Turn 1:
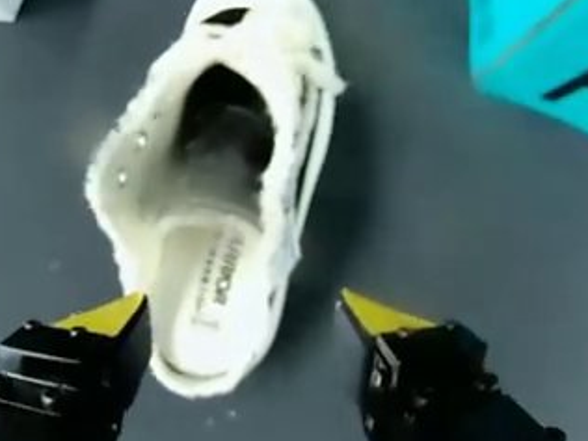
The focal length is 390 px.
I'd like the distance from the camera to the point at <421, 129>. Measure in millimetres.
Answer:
257 mm.
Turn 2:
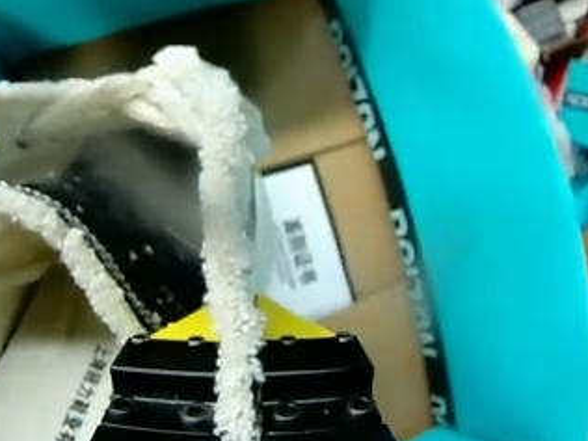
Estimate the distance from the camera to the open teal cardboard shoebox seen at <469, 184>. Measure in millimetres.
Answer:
211 mm.
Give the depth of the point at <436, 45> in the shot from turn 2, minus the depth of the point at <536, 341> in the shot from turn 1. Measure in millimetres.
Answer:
-60 mm.
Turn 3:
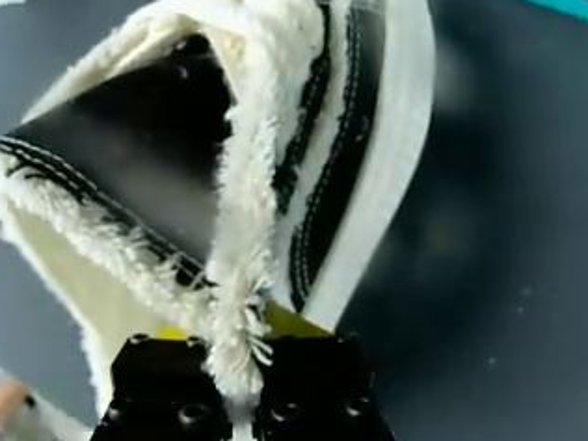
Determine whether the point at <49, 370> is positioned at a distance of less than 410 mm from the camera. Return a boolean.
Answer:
True
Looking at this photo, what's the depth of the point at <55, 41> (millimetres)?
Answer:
239 mm.
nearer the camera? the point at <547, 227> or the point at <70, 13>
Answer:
The point at <547, 227>.
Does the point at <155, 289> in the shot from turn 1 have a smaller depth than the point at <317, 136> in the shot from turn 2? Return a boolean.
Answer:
True
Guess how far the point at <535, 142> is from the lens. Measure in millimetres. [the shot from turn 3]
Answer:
182 mm.
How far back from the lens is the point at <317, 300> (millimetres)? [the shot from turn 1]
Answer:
254 mm.
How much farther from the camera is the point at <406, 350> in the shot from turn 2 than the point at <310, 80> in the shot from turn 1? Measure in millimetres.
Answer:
90 mm.
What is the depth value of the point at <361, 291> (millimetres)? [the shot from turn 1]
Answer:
255 mm.
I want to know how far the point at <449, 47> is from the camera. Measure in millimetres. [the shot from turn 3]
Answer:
186 mm.
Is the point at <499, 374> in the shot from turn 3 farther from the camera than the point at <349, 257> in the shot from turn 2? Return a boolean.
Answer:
False
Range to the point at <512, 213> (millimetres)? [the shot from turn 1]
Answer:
260 mm.
